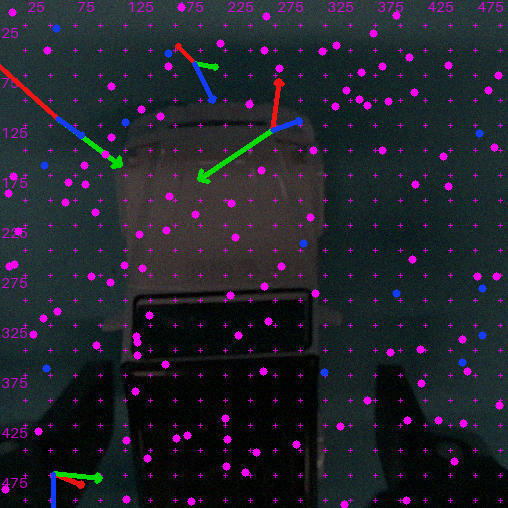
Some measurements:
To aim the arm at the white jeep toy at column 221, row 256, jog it 0.4 cm left and 4.9 cm up.
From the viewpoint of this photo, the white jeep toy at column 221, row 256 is 12.4 cm away.
